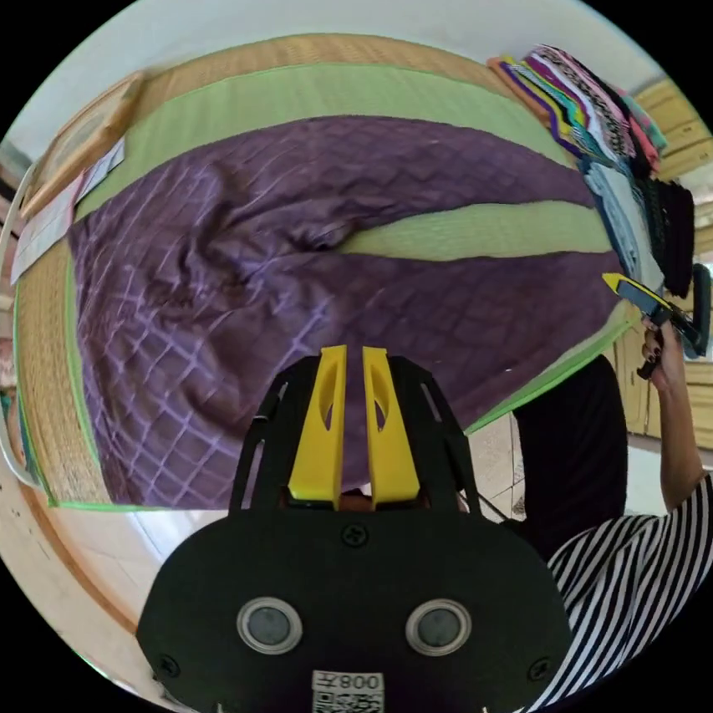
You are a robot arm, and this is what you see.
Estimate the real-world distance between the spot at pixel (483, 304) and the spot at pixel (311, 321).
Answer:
About 262 mm.
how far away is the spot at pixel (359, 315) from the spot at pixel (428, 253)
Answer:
About 165 mm.
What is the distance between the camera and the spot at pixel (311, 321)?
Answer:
About 279 mm.
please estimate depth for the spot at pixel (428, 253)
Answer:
About 345 mm.
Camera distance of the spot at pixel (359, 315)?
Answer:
About 295 mm.
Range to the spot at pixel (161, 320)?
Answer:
About 256 mm.
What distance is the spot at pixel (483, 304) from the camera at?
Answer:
About 333 mm.
